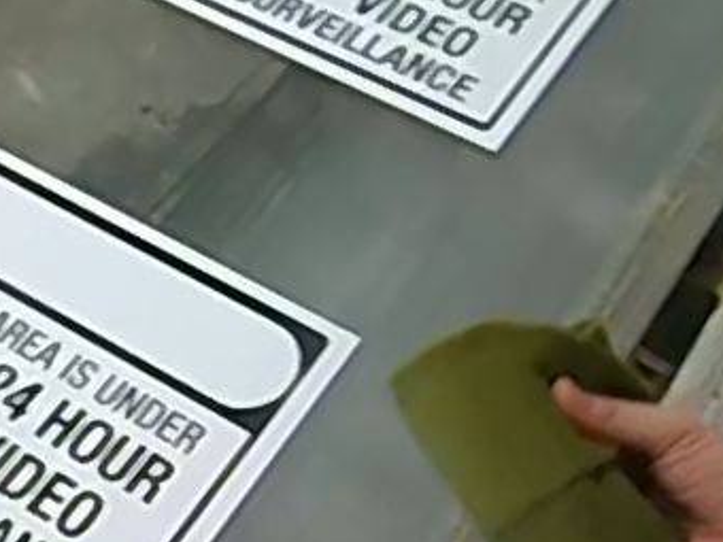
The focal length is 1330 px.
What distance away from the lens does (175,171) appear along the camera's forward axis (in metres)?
0.899

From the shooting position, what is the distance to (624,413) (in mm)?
491

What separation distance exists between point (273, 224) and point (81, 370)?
15.5 centimetres

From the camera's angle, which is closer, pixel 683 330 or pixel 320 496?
pixel 320 496

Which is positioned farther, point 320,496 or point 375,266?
point 375,266

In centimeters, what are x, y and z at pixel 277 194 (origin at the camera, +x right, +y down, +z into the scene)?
(-5.5, -5.0, 87.5)

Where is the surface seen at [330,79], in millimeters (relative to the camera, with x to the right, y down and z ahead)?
(-21, -133, 928)

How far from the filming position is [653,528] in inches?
18.47

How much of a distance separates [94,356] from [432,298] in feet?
0.691

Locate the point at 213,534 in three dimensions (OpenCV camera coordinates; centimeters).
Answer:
(-8.1, 14.5, 72.5)

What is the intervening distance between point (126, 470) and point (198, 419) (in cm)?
5.1

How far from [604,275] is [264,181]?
233mm

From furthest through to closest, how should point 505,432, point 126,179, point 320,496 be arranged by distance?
1. point 126,179
2. point 320,496
3. point 505,432

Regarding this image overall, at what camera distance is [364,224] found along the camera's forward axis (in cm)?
86.4

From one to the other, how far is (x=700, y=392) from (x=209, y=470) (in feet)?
0.939

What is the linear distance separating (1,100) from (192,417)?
0.995 feet

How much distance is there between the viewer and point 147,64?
3.121 feet

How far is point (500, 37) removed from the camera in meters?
0.940

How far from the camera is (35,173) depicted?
888 mm

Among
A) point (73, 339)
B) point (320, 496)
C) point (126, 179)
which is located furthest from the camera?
point (126, 179)

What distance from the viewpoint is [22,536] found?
2.429 ft

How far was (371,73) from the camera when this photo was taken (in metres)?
0.928

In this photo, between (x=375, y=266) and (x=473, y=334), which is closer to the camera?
(x=473, y=334)
